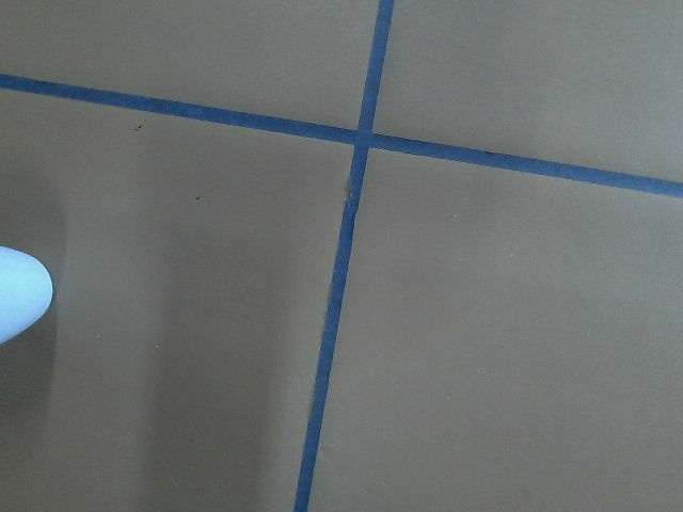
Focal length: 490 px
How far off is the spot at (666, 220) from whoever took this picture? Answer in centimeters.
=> 34.5
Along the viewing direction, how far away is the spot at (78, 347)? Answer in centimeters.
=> 35.9
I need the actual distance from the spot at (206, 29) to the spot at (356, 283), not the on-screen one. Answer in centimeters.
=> 20.8
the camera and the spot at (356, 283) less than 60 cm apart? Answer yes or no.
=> yes
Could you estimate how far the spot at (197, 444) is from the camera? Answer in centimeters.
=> 36.0
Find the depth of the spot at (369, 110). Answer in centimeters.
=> 34.6
